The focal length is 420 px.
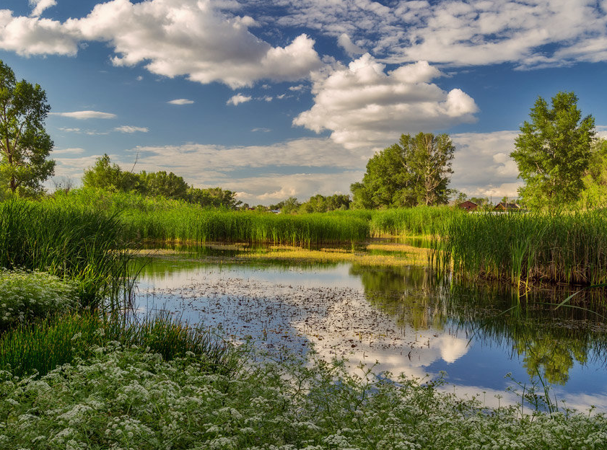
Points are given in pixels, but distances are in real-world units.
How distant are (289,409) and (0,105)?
149 feet

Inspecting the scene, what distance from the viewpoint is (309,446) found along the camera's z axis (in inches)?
107

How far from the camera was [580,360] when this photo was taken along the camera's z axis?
6.91 metres

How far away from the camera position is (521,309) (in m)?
10.1

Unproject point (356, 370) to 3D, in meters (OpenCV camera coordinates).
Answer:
(0.74, 2.04, 5.85)

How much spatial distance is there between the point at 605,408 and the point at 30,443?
20.4ft

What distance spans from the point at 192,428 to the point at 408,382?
2.53 metres

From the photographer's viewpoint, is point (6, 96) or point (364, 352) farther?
point (6, 96)

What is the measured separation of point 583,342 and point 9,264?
37.5 feet

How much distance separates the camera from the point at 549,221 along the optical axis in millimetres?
12529

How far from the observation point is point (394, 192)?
213 ft

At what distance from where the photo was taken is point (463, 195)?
172ft

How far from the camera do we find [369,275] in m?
14.5

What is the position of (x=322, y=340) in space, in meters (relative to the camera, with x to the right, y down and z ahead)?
(0.33, 2.01, 7.27)

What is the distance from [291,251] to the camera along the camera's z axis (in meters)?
20.9

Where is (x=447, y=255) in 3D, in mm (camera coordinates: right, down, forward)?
(5022, 1078, 14606)

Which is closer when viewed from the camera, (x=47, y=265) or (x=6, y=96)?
(x=47, y=265)

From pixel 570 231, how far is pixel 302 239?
47.0 feet

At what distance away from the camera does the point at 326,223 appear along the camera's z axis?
2569 centimetres

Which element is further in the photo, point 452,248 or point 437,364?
point 452,248

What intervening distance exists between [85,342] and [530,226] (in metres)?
12.1

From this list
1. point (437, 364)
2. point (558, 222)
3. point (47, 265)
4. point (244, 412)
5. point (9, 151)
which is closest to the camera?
point (244, 412)

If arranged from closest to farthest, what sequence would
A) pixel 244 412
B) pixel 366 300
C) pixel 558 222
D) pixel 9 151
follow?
pixel 244 412, pixel 366 300, pixel 558 222, pixel 9 151
